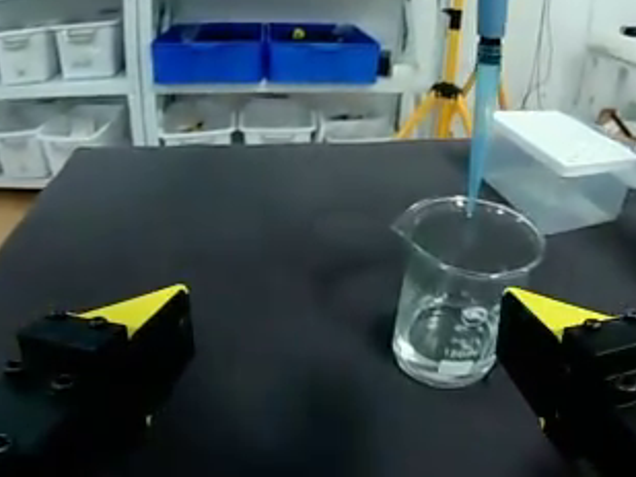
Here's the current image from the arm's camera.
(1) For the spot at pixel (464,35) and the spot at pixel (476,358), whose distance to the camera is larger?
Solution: The spot at pixel (464,35) is more distant.
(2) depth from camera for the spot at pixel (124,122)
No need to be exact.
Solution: About 176 centimetres.
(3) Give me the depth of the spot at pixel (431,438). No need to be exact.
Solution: Around 19 centimetres.
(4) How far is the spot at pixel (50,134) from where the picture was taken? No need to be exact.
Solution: About 154 centimetres from the camera.
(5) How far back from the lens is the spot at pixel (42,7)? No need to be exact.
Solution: Estimated at 164 centimetres.
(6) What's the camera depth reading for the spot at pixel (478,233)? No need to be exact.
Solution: About 19 centimetres.
